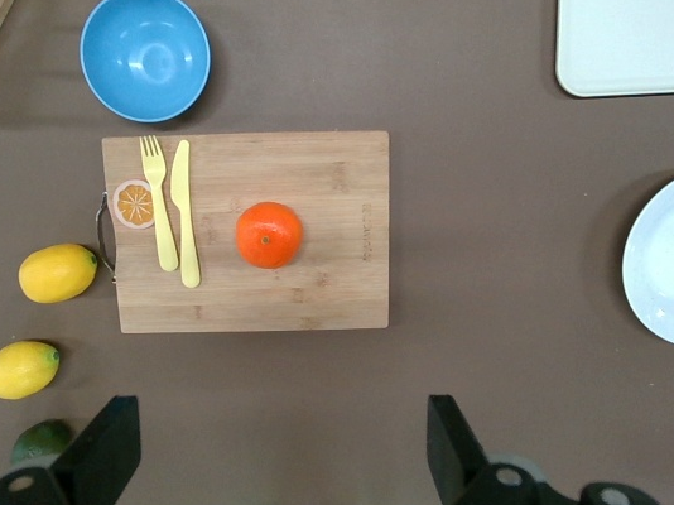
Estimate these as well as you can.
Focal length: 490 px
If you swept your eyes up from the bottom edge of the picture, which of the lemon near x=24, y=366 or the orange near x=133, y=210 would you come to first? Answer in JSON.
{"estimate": "the lemon"}
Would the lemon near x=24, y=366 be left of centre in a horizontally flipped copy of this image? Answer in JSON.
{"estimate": "no"}
